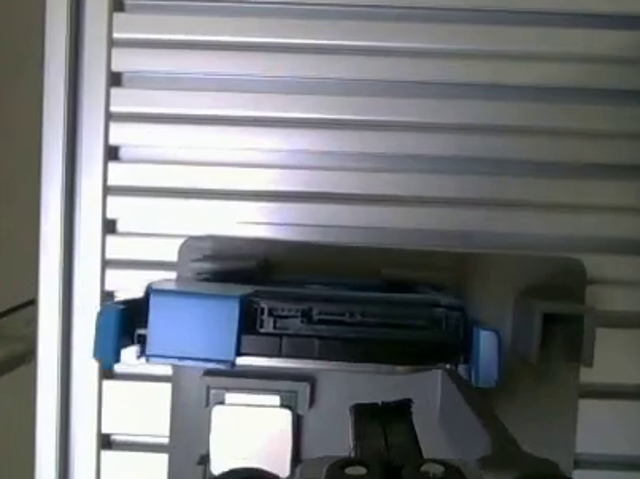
Q1. Check if the disk at <331, 319> is closer to camera than the surface at <51, 417>.
A) No
B) Yes
A1. B) Yes

Q2. How far into the scene is the surface at <451, 284>, counting from the camera?
A) 32.7 cm
B) 18.6 cm
A2. A) 32.7 cm

Q3. How far into the scene is the surface at <318, 173>, counting from the camera?
A) 16.2 cm
B) 33.4 cm
A3. B) 33.4 cm

Q4. Depth of the surface at <578, 432> from the viewer?
A) 13.3 cm
B) 8.4 cm
C) 33.4 cm
D) 21.1 cm
A4. C) 33.4 cm

Q5. Are the camera and the surface at <369, 119> separated by more than 83 cm?
A) Yes
B) No
A5. B) No

Q6. How far from the surface at <578, 432> is the surface at <369, 119>?
A) 9.4 cm
B) 20.1 cm
A6. B) 20.1 cm

